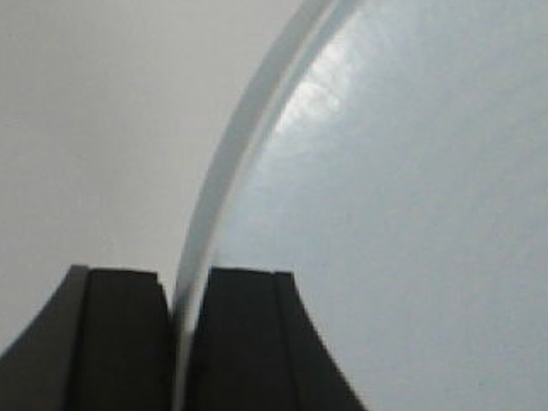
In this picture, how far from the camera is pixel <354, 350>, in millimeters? 153 millimeters
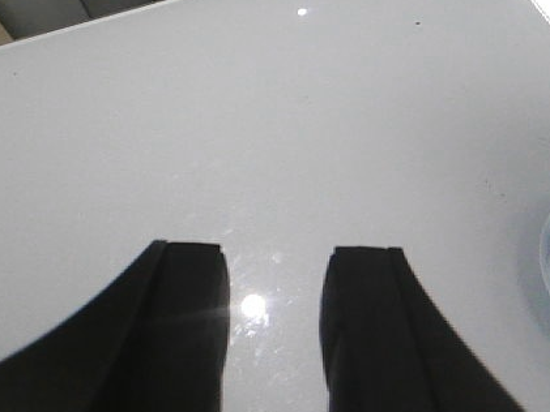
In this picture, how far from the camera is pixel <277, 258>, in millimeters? 582 millimeters
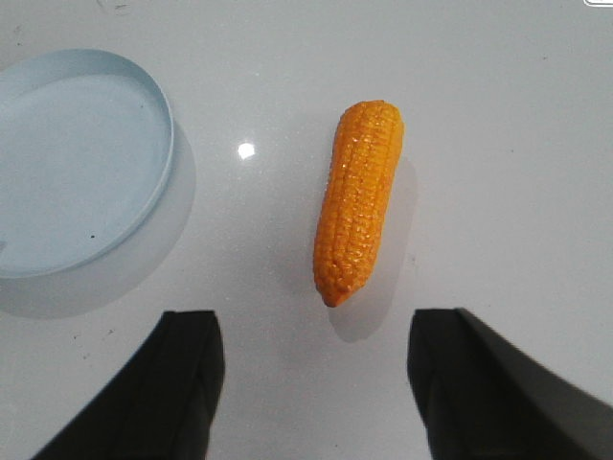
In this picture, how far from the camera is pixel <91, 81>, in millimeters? 385 millimeters
